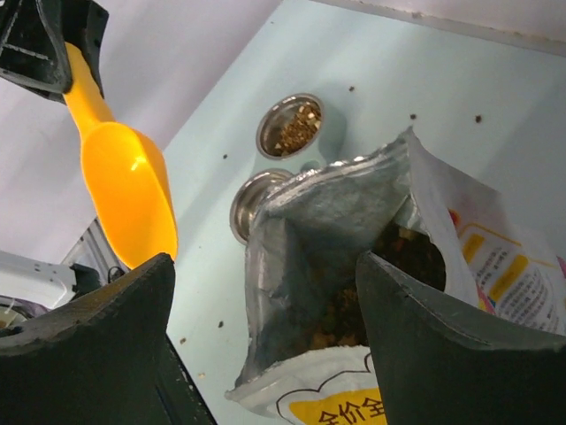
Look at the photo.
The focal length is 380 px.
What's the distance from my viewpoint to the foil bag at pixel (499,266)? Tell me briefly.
27.9 cm, roughly.
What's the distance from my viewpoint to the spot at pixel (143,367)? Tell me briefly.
10.9 cm, roughly.
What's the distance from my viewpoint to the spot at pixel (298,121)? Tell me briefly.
67.9 cm, roughly.
